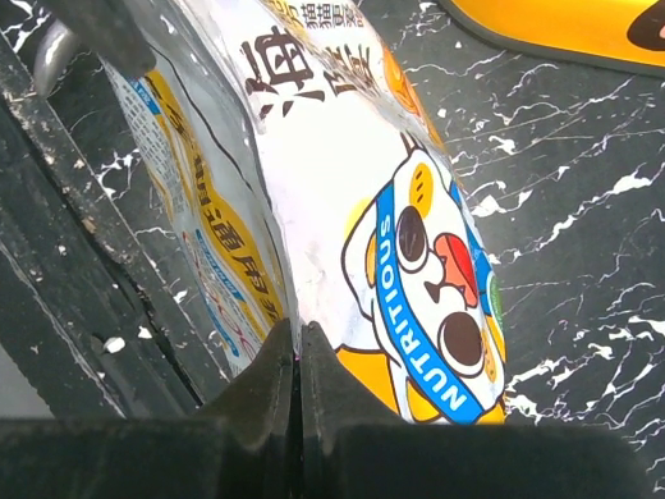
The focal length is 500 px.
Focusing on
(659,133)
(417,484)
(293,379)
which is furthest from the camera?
(659,133)

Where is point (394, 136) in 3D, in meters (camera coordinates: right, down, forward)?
(0.023, -0.042, 0.189)

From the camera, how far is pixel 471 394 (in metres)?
0.202

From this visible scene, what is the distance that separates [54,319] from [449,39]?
386mm

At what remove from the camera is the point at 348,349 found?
163 millimetres

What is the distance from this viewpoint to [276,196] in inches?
5.74

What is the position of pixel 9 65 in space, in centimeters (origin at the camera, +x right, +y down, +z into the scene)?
(-25.1, -14.3, 37.6)

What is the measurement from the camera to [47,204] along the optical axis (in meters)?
0.395

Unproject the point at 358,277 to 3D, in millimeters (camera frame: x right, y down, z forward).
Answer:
(9, 9, 169)

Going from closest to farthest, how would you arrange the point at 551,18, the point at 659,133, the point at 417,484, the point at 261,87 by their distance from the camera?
the point at 417,484 → the point at 261,87 → the point at 551,18 → the point at 659,133

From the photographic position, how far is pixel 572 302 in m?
0.415

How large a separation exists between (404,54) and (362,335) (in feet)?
0.900

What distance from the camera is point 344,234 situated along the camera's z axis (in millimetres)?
164

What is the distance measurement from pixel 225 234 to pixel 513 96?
0.974 ft

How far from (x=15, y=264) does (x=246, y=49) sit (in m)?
0.360

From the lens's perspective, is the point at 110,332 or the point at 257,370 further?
the point at 110,332

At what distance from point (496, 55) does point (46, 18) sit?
336 millimetres

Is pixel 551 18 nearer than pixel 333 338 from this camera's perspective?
No

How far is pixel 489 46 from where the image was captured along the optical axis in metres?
0.378

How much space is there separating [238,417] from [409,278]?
124 mm

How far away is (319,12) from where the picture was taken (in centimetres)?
19.2

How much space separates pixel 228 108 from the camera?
0.133m

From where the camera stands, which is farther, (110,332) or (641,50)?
(110,332)
